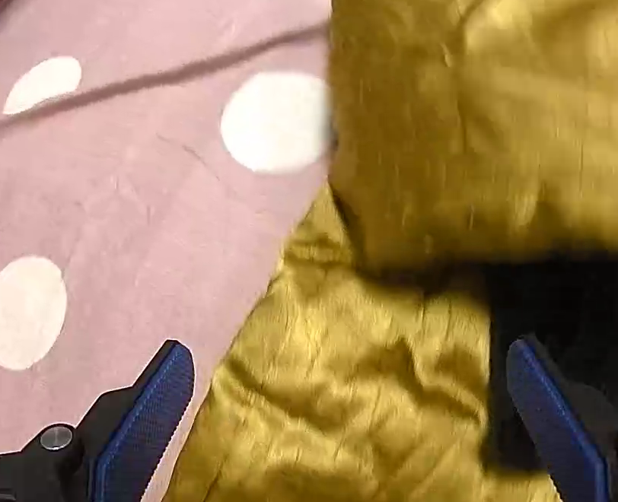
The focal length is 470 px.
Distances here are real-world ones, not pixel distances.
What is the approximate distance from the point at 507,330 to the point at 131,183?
0.695 feet

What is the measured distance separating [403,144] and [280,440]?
139mm

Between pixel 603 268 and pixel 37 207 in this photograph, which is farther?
pixel 37 207

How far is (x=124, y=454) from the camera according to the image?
7.9cm

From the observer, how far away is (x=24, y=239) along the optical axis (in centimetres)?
24.9

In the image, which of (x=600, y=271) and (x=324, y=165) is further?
(x=324, y=165)

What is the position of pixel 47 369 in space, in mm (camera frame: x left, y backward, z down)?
(143, -221, 66)

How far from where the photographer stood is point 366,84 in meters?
0.209

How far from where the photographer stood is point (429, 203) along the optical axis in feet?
0.603

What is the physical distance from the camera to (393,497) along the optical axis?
182 mm

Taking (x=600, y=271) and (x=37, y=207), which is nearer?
(x=600, y=271)

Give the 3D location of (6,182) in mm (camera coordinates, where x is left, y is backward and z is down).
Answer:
(207, -266, -42)

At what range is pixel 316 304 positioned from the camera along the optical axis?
0.216m

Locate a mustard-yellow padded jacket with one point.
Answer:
(543, 127)

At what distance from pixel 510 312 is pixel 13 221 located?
288 mm

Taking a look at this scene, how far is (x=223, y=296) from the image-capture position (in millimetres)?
224

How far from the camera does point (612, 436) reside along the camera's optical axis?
2.73 inches

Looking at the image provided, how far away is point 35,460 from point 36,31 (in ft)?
1.271
